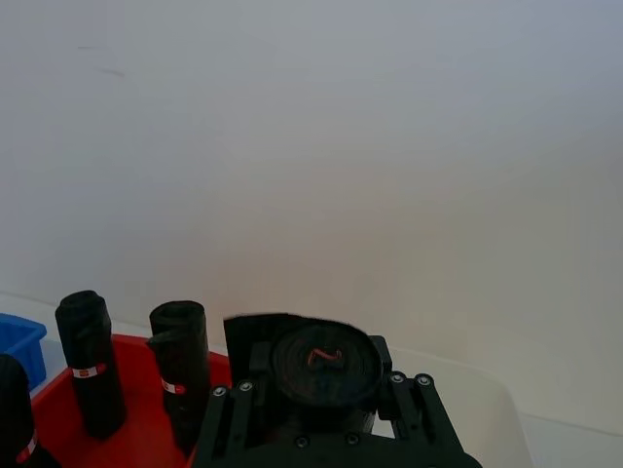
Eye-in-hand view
Find the depth of the spot at (367, 71).
Answer: 0.369 m.
How much distance separates the camera from the spot at (566, 421)?
Answer: 0.467 m.
Find the depth of the spot at (120, 115).
Answer: 0.446 m.
